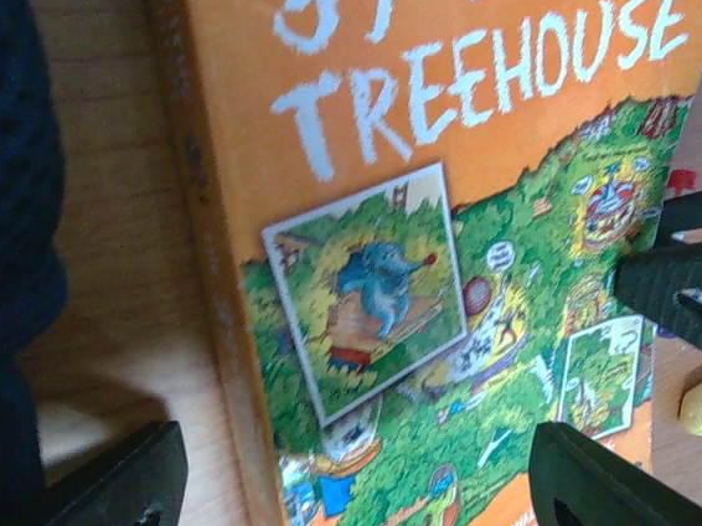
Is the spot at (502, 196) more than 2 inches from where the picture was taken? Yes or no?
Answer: Yes.
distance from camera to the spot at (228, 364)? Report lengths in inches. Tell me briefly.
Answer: Relative to the camera, the spot at (228, 364) sits at a depth of 3.5 inches.
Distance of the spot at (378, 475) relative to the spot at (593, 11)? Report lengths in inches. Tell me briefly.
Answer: A string stretched from the spot at (593, 11) to the spot at (378, 475) would measure 4.2 inches.
